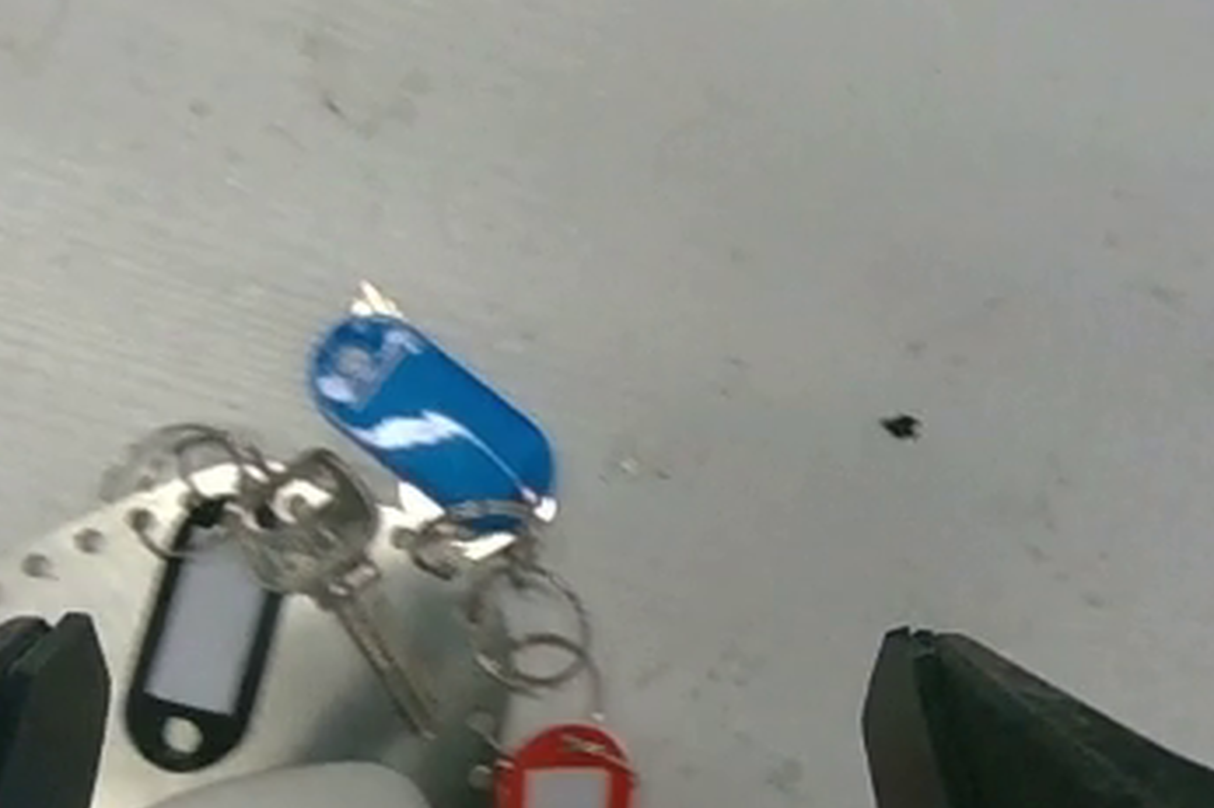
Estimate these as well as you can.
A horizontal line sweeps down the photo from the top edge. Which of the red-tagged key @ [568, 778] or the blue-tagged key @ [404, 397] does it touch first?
The blue-tagged key
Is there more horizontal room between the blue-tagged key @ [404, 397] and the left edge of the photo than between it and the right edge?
No
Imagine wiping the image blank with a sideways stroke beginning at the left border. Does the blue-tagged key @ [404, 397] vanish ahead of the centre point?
Yes
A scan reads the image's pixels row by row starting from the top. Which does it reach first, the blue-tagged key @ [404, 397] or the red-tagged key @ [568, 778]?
The blue-tagged key
